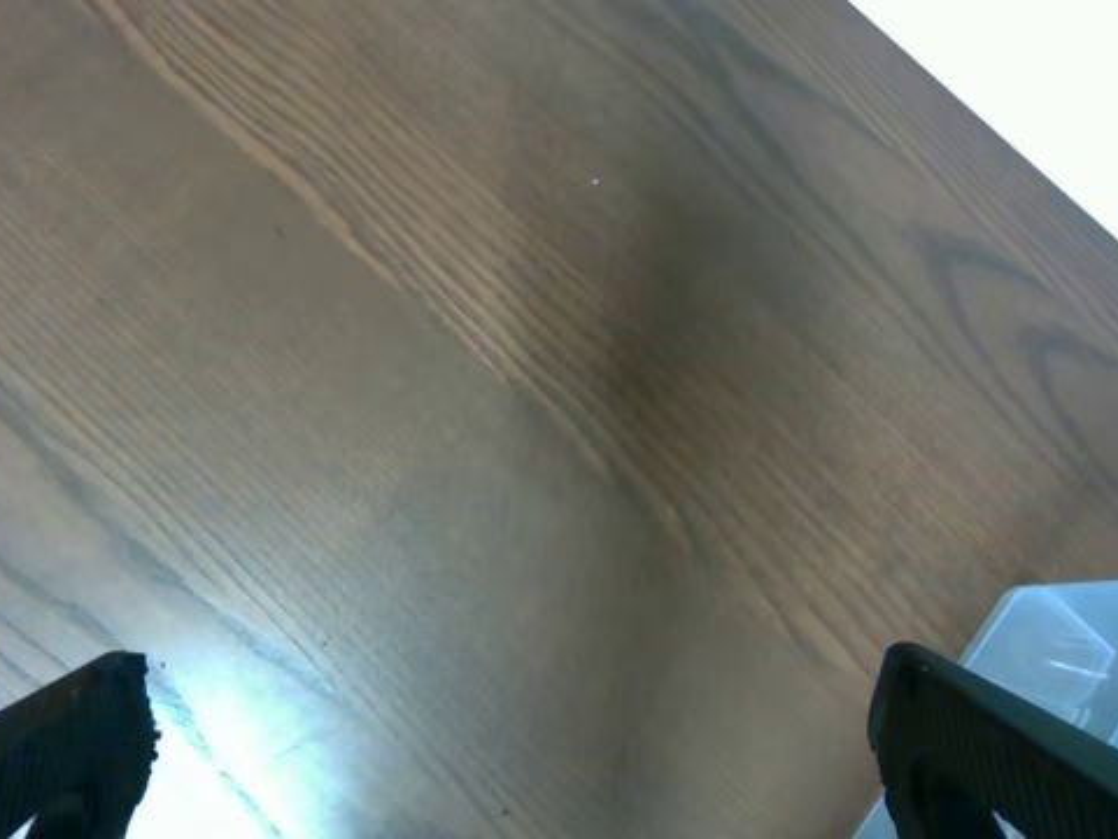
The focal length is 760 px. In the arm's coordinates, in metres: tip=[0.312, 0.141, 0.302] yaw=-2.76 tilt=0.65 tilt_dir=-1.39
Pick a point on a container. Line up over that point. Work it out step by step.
Container: pixel (1114, 651)
Spot straight below the gripper: (402, 588)
Offset right in the image ≈ 0.339 m
Offset up in the image ≈ -0.026 m
Image right, in the arm's axes = (cos(yaw), sin(yaw)) = (cos(-2.76), sin(-2.76)) = (-0.928, -0.372)
Image up, in the arm's axes = (-sin(yaw), cos(yaw)) = (0.372, -0.928)
Move = offset right · image right + offset up · image up = 0.339 · (-0.928, -0.372) + (-0.026) · (0.372, -0.928) = (-0.324, -0.102) m
Target = tip + move = (0.312, 0.141) + (-0.324, -0.102) = (-0.012, 0.039) m
Distance to move = √((-0.324)² + (-0.102)²) = 0.340 m
Lined up before moving (within 0.02 m)? 0.340 ≥ 0.02, so no
